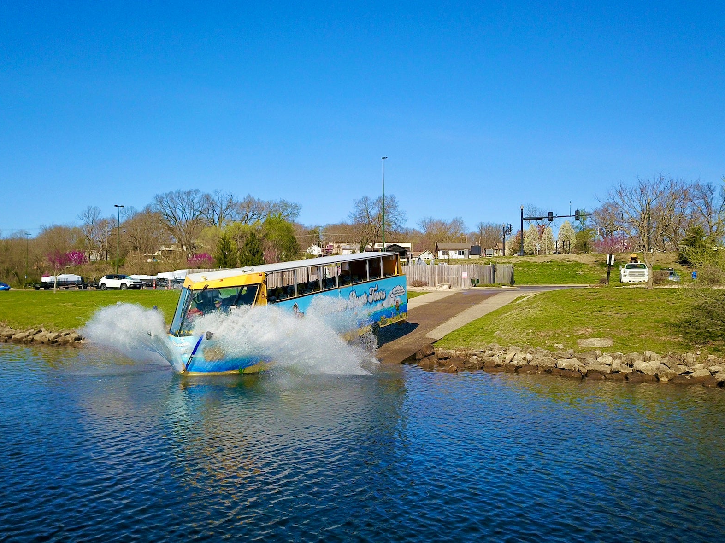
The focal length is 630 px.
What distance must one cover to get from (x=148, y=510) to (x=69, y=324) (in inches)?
1202

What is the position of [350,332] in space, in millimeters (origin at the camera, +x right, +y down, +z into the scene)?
(-465, 2342, 24183)

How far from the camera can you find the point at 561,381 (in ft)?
67.6

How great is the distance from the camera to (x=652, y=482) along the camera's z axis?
11.1m

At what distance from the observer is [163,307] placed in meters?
39.7

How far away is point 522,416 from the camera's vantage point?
15.7 metres

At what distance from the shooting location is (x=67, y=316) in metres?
38.9

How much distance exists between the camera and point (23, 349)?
99.5 feet

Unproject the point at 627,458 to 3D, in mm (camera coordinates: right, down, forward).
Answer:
(5149, 3643, 12431)

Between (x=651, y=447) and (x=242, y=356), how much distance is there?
12192 mm

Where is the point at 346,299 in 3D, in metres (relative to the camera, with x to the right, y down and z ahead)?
(-0.62, 1.06, 23.96)

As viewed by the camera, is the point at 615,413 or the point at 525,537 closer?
the point at 525,537

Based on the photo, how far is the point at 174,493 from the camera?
10428 millimetres

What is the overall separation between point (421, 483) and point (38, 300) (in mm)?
46951

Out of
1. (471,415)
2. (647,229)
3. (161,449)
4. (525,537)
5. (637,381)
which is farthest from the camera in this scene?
(647,229)

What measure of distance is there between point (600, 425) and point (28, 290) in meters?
78.4

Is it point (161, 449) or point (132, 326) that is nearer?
point (161, 449)

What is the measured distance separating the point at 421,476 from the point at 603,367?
1236cm

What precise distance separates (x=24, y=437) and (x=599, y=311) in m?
21.7

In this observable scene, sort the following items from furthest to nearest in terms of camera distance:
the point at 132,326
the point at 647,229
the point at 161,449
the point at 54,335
the point at 647,229
the point at 54,335
the point at 132,326
the point at 161,449

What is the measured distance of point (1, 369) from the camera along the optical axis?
23.1 meters

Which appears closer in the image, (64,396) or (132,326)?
(64,396)

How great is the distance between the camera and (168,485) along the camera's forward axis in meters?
10.8
